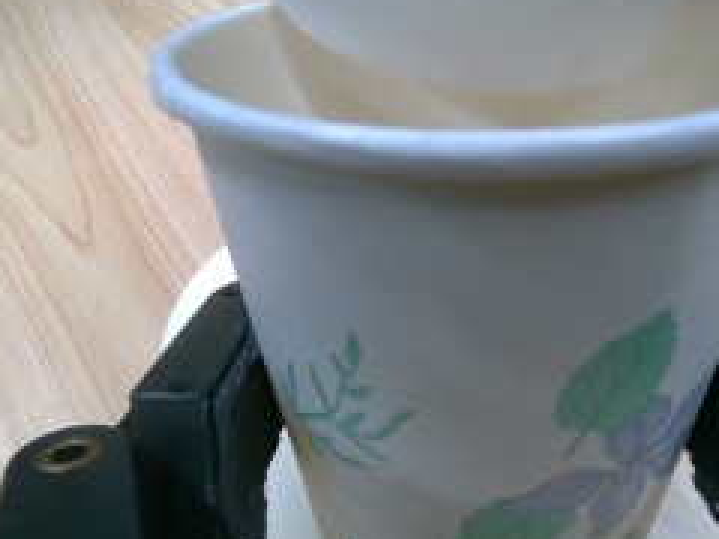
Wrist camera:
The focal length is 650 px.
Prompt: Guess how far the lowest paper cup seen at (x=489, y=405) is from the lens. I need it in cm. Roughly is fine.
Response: Around 6 centimetres

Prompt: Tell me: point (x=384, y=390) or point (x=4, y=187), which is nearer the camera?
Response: Point (x=384, y=390)

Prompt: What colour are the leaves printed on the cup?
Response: The printed leaves are green.

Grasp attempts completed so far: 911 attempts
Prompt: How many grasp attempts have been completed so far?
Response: So far, 911 grasp attempts have been completed.

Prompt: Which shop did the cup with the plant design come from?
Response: Can't tell from the photo

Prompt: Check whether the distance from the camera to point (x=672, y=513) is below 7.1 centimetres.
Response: No

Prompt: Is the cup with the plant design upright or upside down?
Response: The cup is upright.

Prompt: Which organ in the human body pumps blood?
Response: The heart

